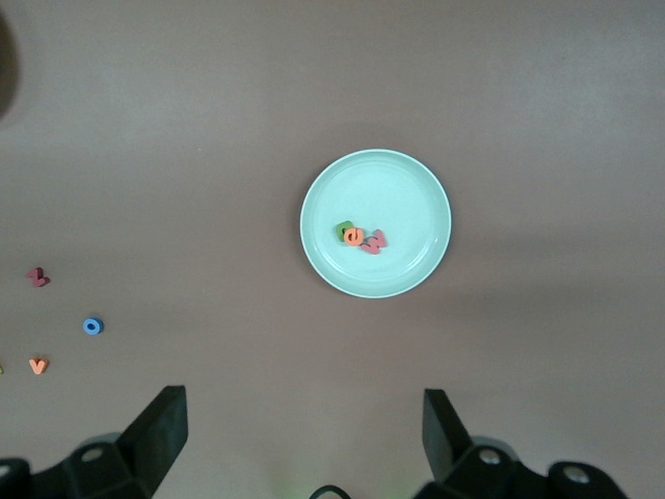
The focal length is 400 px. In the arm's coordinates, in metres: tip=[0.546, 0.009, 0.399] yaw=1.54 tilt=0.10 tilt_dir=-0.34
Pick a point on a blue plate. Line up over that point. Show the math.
Blue plate: pixel (381, 189)
Where the gripper would land: (332, 235)
Offset right in the picture ≈ 0.065 m
Offset up in the picture ≈ 0.061 m
Picture right, in the arm's axes = (cos(yaw), sin(yaw)) = (cos(1.54), sin(1.54)) = (0.031, 1.000)
Picture up, in the arm's axes = (-sin(yaw), cos(yaw)) = (-1.000, 0.031)
Move = offset right * picture right + offset up * picture up = 0.065 * (0.031, 1.000) + 0.061 * (-1.000, 0.031) = (-0.059, 0.067) m
New position = tip + move = (0.546, 0.009) + (-0.059, 0.067) = (0.487, 0.076) m
Distance to move = sqrt((-0.059)^2 + 0.067^2) = 0.089 m
Lined up to begin with (within 0.02 m)? 0.089 >= 0.02, so no
